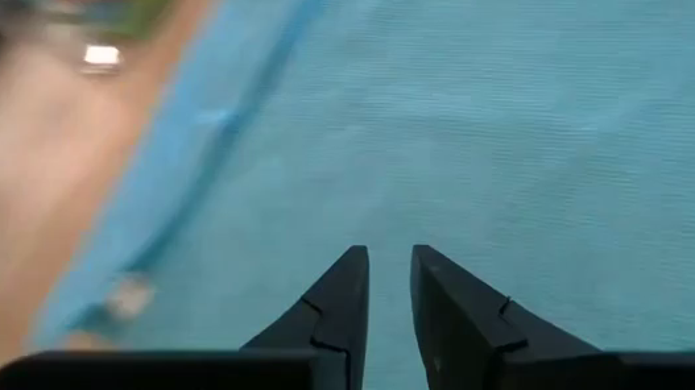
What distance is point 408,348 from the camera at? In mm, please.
I'd say 178 mm.
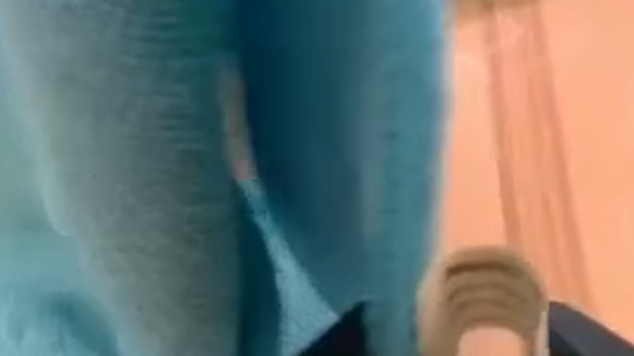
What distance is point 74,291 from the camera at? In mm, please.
I'd say 187 mm.
